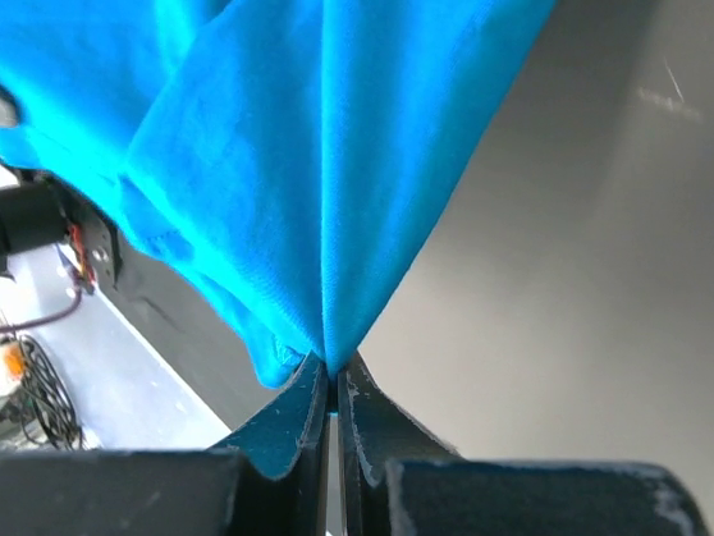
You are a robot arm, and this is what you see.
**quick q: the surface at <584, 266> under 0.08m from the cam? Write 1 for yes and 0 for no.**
0

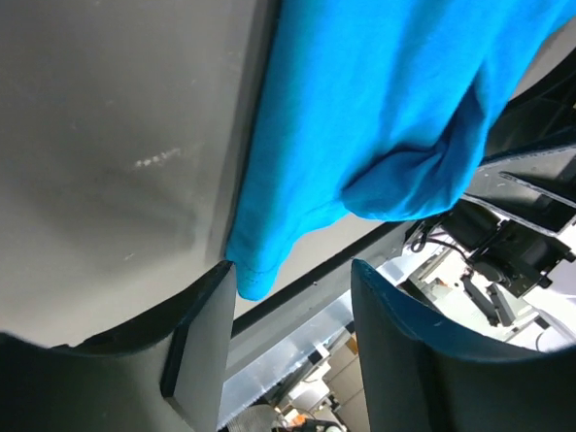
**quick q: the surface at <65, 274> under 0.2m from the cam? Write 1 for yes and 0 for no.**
1

